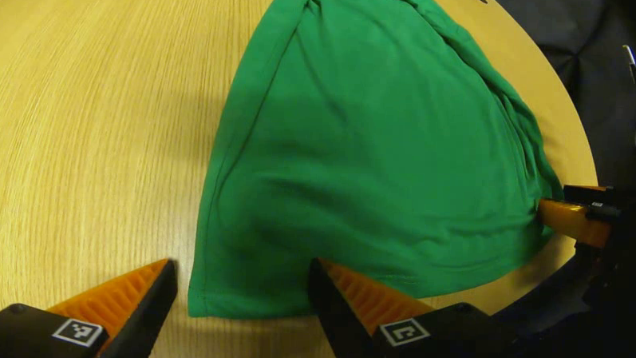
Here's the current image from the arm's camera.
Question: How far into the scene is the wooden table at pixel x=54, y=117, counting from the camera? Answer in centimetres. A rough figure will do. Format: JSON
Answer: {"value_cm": 10}

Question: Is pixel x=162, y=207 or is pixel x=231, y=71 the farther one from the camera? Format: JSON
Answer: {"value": "pixel x=231, y=71"}

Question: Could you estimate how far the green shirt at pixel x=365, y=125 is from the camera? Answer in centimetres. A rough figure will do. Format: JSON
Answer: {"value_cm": 16}

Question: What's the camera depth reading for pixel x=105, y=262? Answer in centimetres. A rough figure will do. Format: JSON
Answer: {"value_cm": 10}

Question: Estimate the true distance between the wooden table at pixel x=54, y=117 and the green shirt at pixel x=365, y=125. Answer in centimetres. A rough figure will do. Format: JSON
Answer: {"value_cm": 21}

